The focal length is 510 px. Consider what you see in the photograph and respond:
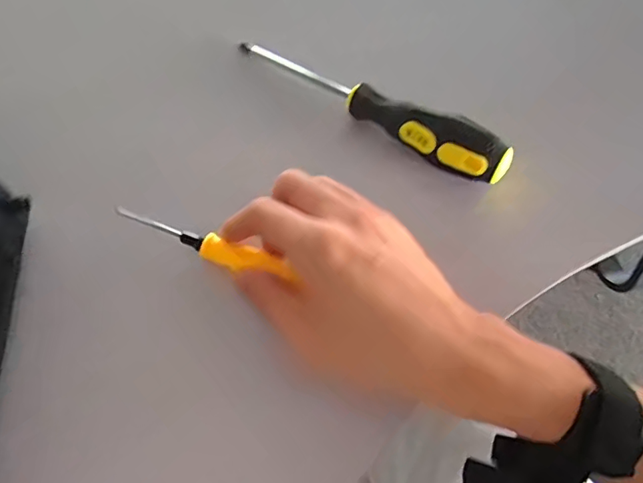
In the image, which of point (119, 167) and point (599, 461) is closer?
point (599, 461)

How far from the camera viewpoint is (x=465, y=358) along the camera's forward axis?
0.752 feet

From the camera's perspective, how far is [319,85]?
0.35 meters

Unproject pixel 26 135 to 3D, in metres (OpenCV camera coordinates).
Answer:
(-0.178, -0.064, 0.310)

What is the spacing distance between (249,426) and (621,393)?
0.30m

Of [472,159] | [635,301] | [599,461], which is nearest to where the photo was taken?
[599,461]

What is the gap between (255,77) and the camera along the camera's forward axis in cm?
36.2

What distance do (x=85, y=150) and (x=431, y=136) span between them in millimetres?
213

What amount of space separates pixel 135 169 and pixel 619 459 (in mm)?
305

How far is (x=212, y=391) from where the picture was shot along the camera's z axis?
17.23 inches

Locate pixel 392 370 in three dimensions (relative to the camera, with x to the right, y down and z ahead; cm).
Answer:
(3.3, 6.0, 23.9)

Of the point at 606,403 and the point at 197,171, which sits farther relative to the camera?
the point at 197,171

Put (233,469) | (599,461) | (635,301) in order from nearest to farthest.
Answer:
(599,461) < (233,469) < (635,301)

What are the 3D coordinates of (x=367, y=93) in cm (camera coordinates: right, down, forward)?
(3.0, -9.6, 33.3)

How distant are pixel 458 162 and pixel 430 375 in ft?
0.45

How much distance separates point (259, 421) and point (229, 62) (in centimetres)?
29.2

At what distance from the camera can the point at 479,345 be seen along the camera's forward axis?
9.19 inches

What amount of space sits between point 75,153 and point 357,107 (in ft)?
0.59

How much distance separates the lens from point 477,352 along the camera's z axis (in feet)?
0.76

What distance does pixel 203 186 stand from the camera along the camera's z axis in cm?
33.4

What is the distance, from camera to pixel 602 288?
112.7 cm

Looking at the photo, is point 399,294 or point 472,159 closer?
point 399,294

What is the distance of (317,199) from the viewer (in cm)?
26.3
